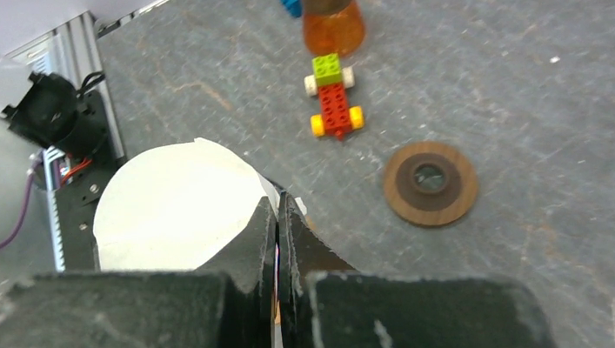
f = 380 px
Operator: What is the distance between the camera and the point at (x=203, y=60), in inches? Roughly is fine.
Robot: 23
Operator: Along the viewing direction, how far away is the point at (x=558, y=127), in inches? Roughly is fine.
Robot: 17
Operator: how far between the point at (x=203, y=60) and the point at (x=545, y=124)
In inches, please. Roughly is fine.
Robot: 19
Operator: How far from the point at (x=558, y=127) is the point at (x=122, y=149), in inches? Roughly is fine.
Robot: 22
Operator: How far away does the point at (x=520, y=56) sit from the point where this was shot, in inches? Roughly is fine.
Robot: 19
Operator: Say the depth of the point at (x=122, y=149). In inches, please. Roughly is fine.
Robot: 21
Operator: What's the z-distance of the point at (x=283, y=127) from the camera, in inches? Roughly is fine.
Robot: 20
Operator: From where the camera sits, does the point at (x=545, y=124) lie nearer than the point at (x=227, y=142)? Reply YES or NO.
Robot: YES
